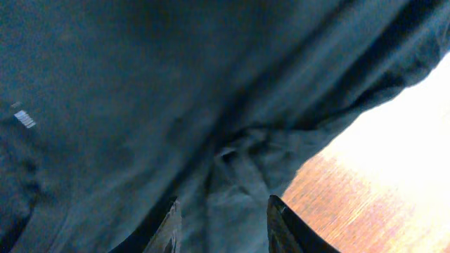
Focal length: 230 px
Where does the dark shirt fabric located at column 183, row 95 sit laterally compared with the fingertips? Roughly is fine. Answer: 3 cm left
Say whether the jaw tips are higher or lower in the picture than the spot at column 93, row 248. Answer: higher
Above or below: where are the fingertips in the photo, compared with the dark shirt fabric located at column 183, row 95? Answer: below
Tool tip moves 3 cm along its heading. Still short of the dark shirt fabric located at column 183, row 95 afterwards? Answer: yes
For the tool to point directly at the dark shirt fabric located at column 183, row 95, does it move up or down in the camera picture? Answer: up
